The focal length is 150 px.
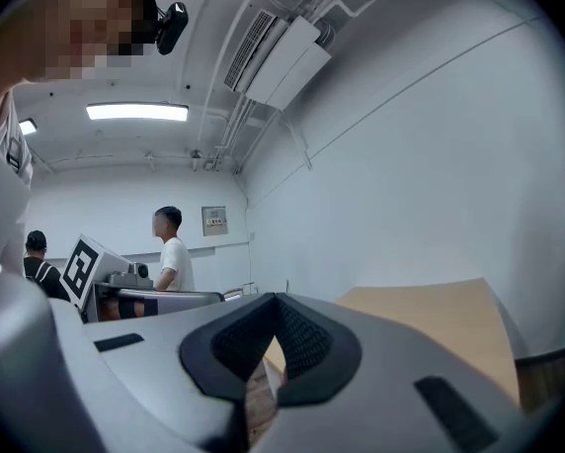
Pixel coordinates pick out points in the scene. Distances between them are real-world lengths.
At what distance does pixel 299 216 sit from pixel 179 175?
7.296ft

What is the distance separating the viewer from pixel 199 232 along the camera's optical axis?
225.8 centimetres

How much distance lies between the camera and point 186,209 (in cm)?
220.4

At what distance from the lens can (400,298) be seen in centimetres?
74.8

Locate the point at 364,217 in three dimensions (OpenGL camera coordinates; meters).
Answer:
(0.656, 0.072, -1.113)

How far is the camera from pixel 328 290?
1.447 metres

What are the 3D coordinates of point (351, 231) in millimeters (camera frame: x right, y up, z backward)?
(585, -48, -1221)

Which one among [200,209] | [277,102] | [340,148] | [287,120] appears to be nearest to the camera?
[340,148]

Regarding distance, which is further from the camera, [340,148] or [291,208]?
[291,208]

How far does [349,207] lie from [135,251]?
2.833 metres

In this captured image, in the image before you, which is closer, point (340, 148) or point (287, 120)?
point (340, 148)

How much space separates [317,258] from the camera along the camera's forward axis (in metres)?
1.541

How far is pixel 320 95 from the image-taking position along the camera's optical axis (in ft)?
4.132

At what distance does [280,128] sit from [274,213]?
46.95 inches

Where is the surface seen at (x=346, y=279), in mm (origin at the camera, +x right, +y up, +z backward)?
(584, -483, -1282)

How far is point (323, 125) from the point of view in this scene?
1.309 meters

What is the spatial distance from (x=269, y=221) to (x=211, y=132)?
1.697 meters

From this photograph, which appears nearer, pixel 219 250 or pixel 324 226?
pixel 324 226

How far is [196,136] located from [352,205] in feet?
7.970

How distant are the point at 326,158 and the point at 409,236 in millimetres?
972

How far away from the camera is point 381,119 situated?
0.869 metres

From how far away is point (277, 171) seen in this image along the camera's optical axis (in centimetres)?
197.5

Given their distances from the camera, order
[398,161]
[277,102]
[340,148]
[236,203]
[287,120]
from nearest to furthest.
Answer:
[398,161], [340,148], [277,102], [287,120], [236,203]
